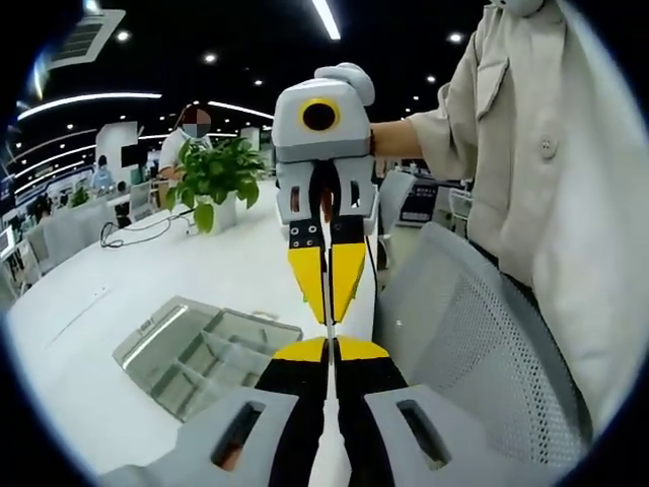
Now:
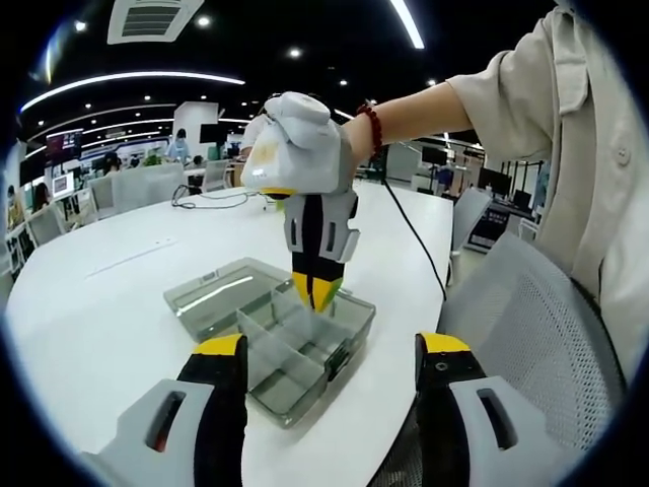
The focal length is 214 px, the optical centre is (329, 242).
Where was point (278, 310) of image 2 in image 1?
[214, 349]
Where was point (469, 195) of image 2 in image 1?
[393, 176]
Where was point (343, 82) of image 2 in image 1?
[258, 82]
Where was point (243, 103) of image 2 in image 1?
[161, 118]
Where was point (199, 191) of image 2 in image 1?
[127, 221]
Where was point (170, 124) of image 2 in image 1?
[93, 151]
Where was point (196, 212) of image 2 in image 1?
[124, 250]
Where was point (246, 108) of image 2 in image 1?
[164, 121]
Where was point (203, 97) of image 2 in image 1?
[122, 117]
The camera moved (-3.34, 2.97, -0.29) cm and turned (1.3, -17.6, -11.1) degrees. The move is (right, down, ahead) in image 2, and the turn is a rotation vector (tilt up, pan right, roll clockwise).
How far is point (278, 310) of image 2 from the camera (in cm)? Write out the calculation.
In image 1: (214, 349)
Lens distortion: too large to triangulate
Depth by eye ~ 25.0 cm
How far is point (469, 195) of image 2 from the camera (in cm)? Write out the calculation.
In image 1: (393, 176)
Lens distortion: too large to triangulate
Depth by eye ~ 145.2 cm
